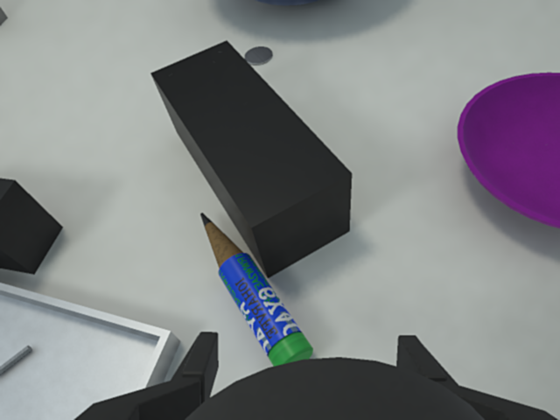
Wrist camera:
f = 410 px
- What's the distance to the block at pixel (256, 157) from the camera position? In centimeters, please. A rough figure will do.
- The depth is 20 cm.
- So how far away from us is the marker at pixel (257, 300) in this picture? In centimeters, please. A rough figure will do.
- The camera is 19 cm from the marker at pixel (257, 300).
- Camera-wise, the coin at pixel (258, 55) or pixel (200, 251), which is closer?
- Going with pixel (200, 251).
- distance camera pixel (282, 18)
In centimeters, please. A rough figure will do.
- Estimated at 36 cm.
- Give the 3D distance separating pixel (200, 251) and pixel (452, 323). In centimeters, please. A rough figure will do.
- I'd say 13 cm.
